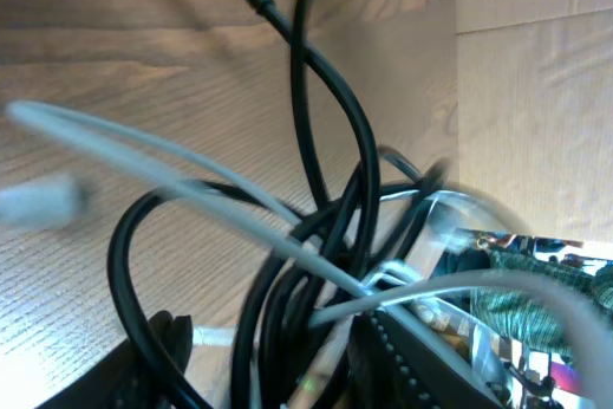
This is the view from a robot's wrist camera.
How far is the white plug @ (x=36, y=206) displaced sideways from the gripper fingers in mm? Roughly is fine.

Left 107mm.

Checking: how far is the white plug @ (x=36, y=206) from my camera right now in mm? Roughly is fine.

172mm.

